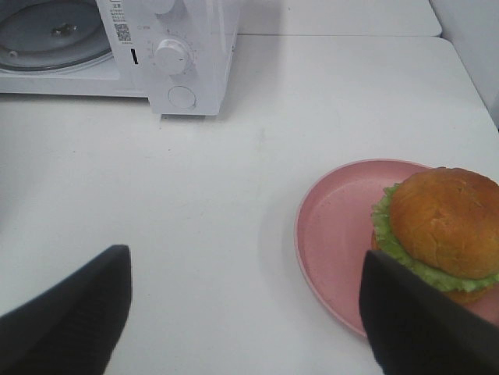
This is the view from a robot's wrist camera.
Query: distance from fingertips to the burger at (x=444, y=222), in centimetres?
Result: 19.5
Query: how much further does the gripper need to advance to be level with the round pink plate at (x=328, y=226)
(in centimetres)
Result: 24.8
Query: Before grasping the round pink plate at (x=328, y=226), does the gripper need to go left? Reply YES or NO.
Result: NO.
